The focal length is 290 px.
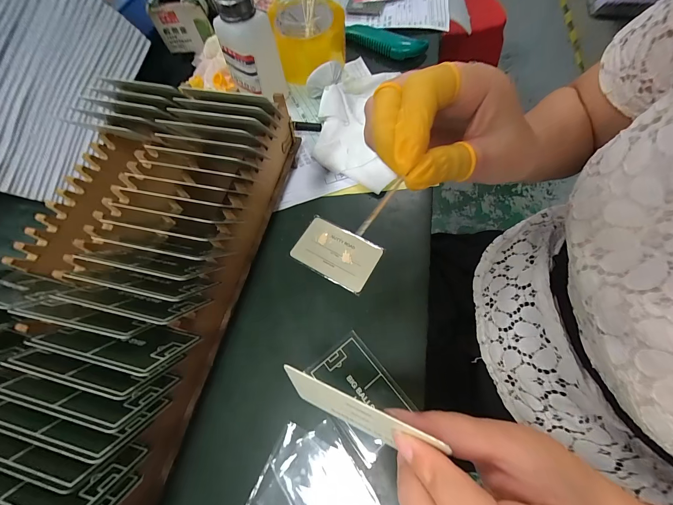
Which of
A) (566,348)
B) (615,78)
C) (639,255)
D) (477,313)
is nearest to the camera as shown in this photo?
(639,255)

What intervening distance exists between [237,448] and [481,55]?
1.238 metres

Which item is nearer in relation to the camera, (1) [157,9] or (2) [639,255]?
(2) [639,255]

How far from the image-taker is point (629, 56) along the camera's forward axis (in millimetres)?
227

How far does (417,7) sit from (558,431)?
0.604m

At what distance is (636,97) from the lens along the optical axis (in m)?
0.230

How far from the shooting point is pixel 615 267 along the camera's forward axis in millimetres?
210

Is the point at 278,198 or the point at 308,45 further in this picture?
the point at 308,45

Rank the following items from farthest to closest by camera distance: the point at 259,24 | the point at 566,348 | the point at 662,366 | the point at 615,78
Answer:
the point at 259,24 → the point at 566,348 → the point at 615,78 → the point at 662,366

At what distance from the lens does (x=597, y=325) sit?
212 mm

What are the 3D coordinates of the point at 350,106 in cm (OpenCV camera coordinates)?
(1.8, -19.1, 38.1)

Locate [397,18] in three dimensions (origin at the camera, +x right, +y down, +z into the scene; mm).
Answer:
(95, -367, 457)

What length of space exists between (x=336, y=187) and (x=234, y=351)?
204 mm

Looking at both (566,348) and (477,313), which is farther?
(477,313)

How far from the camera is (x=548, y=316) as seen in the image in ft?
0.988

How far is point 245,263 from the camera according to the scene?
0.284 meters

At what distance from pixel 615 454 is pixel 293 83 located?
1.870 ft

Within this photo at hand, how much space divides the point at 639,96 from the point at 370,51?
32.8 cm

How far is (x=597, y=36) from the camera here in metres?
1.415

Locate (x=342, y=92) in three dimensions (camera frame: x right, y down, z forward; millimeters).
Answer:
(7, -208, 380)

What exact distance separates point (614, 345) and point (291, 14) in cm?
50.6

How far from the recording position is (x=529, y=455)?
139 mm

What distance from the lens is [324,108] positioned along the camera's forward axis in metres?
0.366
